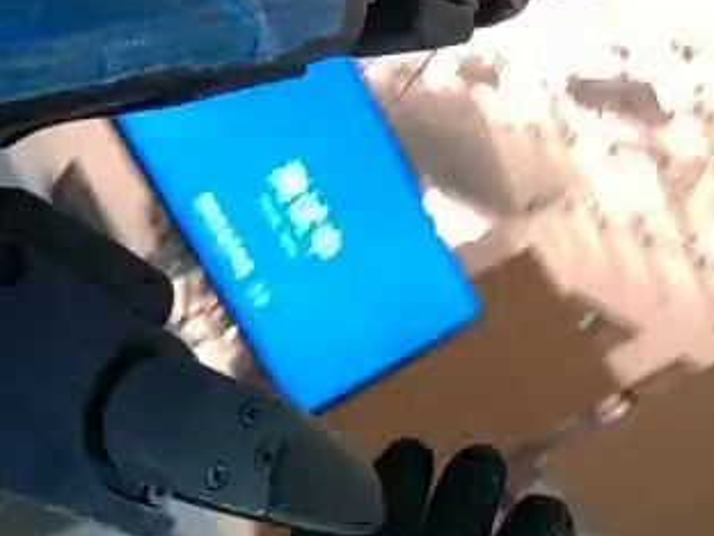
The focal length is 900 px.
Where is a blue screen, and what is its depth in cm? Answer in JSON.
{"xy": [310, 234], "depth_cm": 129.5}
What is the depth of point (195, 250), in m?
1.261
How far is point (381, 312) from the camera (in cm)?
133.4
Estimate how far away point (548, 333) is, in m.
3.789
